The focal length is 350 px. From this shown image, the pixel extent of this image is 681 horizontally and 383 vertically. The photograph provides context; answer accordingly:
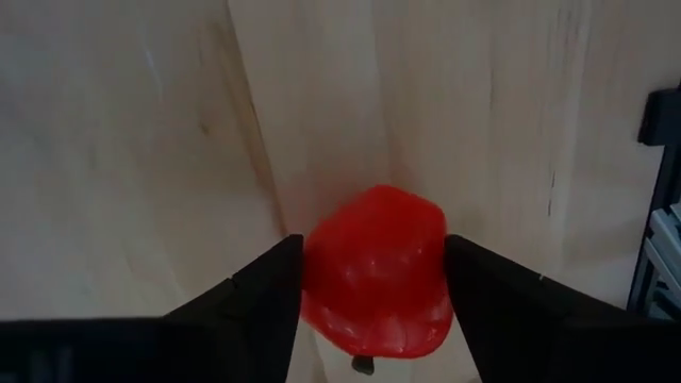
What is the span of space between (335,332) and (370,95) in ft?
0.27

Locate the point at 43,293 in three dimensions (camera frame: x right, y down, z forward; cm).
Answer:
(-10.7, 3.5, 12.1)

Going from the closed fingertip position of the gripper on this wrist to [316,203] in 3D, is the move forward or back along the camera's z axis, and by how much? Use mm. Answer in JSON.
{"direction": "forward", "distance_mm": 26}

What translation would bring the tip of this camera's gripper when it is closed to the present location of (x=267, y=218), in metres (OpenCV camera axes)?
(-0.039, -0.010, 0.023)

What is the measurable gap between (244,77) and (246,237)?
0.06 meters

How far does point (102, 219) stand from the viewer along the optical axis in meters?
0.12

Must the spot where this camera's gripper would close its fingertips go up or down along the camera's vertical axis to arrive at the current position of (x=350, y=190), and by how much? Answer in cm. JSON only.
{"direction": "up", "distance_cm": 2.1}

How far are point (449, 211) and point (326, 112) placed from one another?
7.2 cm

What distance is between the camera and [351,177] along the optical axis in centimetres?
13.5

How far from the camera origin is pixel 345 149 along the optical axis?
130mm

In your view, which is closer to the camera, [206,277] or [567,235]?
[206,277]

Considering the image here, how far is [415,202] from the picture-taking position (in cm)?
11.5

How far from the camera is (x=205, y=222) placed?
0.416 feet

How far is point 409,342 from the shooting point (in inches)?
4.02

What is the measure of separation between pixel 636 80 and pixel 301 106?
0.15 metres

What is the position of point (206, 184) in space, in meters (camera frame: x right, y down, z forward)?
(-0.048, -0.004, 0.122)

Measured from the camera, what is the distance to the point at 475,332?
0.279ft

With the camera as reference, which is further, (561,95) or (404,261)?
(561,95)

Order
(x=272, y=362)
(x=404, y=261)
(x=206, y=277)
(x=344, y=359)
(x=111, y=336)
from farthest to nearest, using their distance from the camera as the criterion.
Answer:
(x=344, y=359) > (x=206, y=277) > (x=404, y=261) > (x=272, y=362) > (x=111, y=336)

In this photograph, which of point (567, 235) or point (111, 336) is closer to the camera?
point (111, 336)

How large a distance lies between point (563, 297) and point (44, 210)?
14.8 centimetres

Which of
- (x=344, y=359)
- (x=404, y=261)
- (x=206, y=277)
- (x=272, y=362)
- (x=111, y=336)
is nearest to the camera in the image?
(x=111, y=336)

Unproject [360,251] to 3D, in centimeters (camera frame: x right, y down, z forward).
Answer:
(0.5, 1.7, 10.2)

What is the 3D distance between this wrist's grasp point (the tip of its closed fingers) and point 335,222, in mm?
16

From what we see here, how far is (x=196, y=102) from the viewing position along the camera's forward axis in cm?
11.1

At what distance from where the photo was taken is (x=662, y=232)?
0.598 ft

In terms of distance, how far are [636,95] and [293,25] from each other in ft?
0.52
